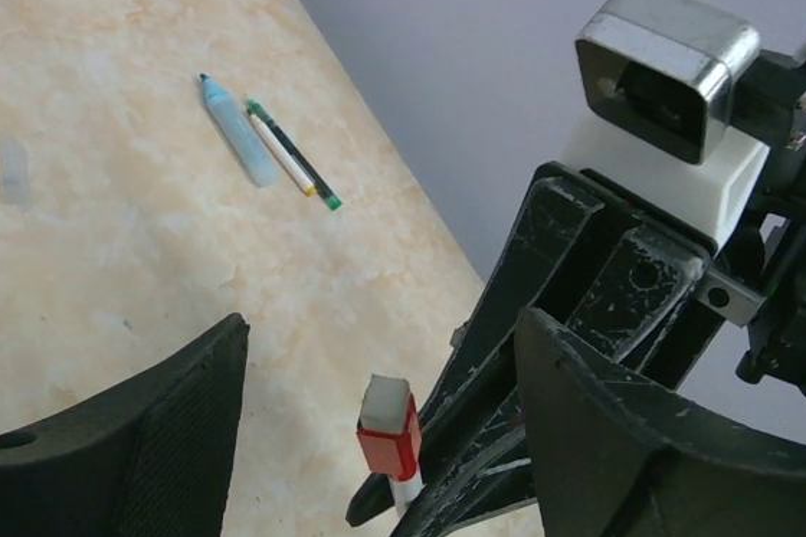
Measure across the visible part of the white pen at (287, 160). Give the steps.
Actual span ≈ 8.7 cm
Endpoints: (249, 113), (315, 195)
Apparent span = √((315 − 249)² + (195 − 113)²) = 105 px
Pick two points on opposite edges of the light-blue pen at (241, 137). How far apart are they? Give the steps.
Actual span ≈ 10.2 cm
Endpoints: (201, 76), (271, 183)
Apparent span = √((271 − 201)² + (183 − 76)²) = 128 px
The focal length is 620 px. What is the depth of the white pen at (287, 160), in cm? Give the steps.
Depth = focal length × actual span ÷ apparent span = 620 × 8.7 ÷ 105 = 51.4 cm
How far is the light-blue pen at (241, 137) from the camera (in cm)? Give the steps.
Depth = focal length × actual span ÷ apparent span = 620 × 10.2 ÷ 128 = 49.4 cm
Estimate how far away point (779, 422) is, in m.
0.606
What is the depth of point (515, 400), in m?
0.186
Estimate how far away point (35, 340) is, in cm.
31.2
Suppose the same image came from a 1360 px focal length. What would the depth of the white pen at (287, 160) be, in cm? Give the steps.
Depth = focal length × actual span ÷ apparent span = 1360 × 8.7 ÷ 105 = 112.7 cm
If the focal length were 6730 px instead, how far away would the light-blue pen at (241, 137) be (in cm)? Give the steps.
Depth = focal length × actual span ÷ apparent span = 6730 × 10.2 ÷ 128 = 536.3 cm
